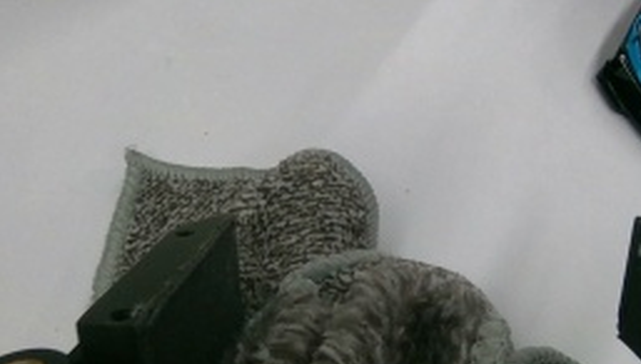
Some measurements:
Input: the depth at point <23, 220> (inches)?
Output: 7.7 inches
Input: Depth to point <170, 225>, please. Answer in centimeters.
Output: 18.1 centimeters
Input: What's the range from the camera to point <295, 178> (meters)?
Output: 0.156 meters
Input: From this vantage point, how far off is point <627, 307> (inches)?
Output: 3.7 inches
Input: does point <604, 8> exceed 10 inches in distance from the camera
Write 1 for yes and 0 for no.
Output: 0
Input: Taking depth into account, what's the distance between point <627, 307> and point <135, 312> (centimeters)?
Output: 8.5 centimeters
